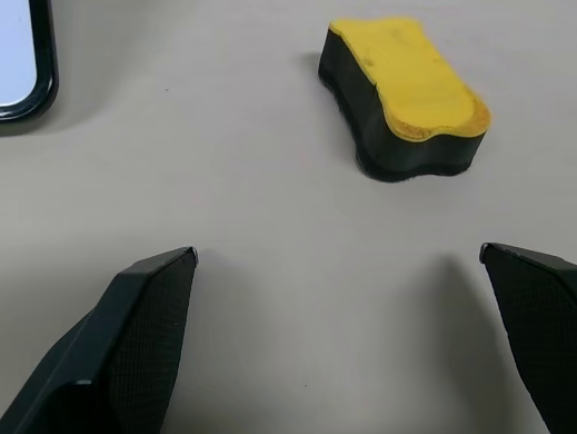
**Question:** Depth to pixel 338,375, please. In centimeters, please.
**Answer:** Estimated at 9.2 cm.

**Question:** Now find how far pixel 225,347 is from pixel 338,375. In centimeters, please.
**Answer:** They're about 2.5 cm apart.

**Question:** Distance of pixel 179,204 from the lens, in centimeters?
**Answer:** Pixel 179,204 sits about 11.4 cm away.

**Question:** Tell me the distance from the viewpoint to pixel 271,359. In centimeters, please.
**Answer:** 9.3 cm.

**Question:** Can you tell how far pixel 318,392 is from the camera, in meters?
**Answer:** 0.090 m or so.

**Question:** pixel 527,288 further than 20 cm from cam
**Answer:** No.

